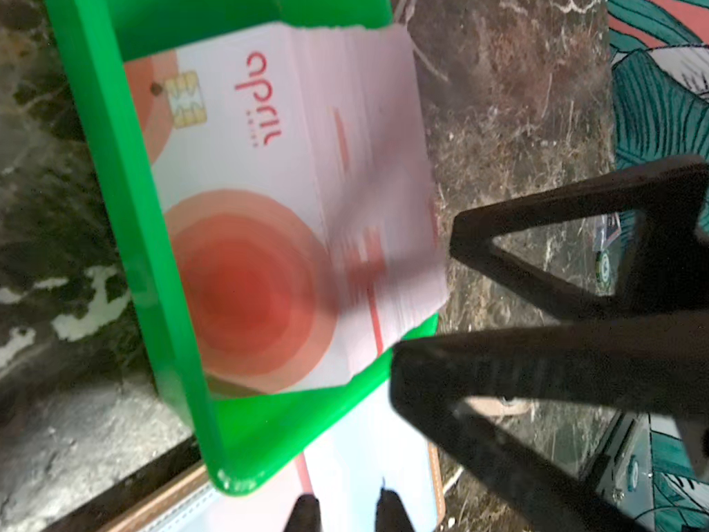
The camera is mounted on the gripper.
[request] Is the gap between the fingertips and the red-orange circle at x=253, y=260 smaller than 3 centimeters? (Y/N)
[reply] N.
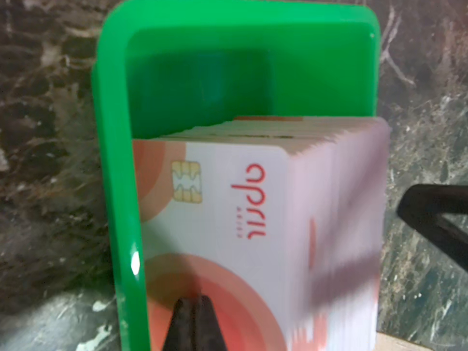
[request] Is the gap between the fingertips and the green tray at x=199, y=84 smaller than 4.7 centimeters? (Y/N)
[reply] N.
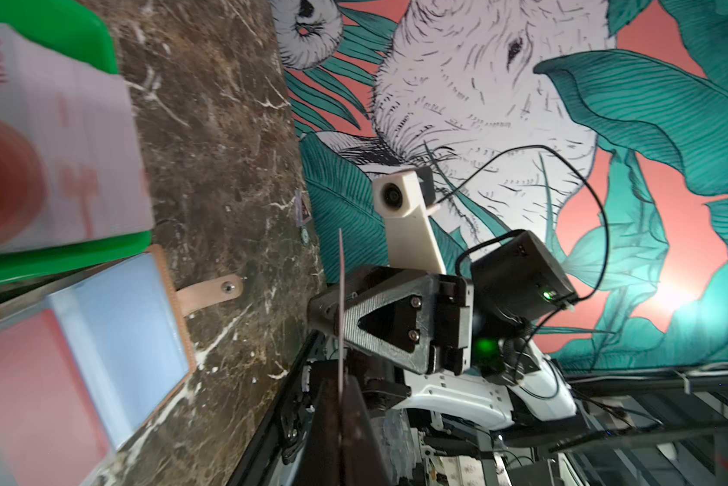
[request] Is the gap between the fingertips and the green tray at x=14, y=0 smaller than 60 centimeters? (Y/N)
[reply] Y.
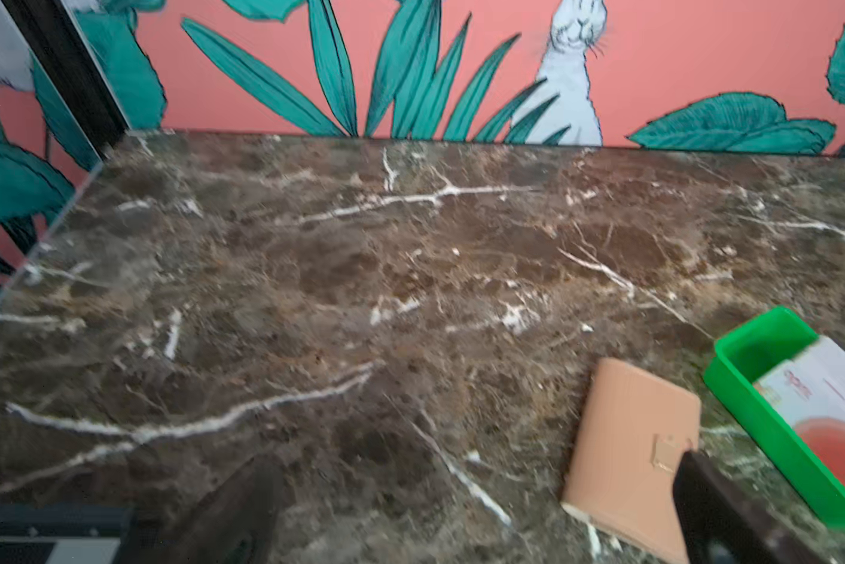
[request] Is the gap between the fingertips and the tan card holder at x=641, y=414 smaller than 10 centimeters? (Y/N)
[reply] N.
